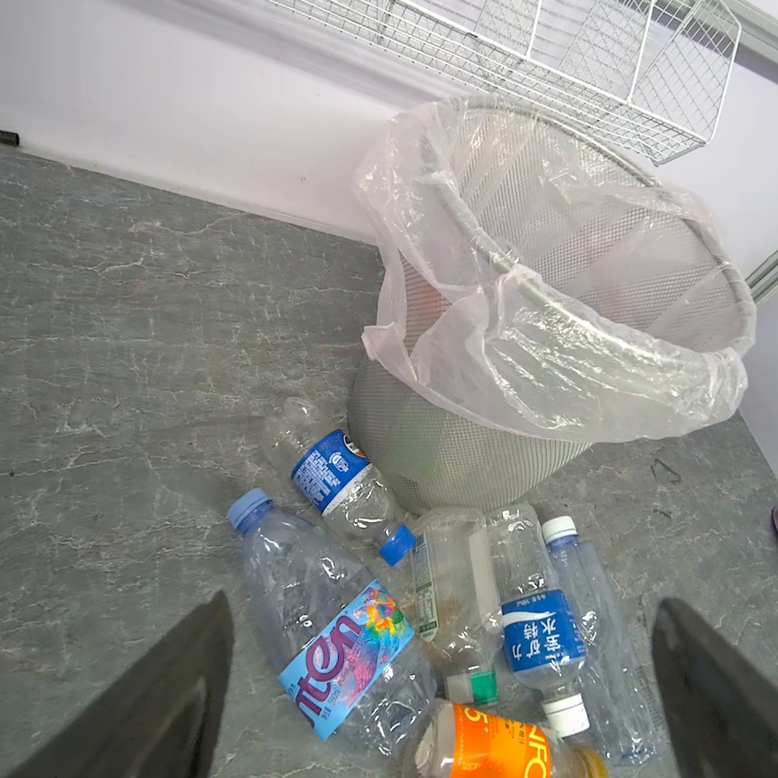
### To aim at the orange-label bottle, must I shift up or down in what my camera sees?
down

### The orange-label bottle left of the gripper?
No.

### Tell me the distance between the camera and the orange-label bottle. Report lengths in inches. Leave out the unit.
12.1

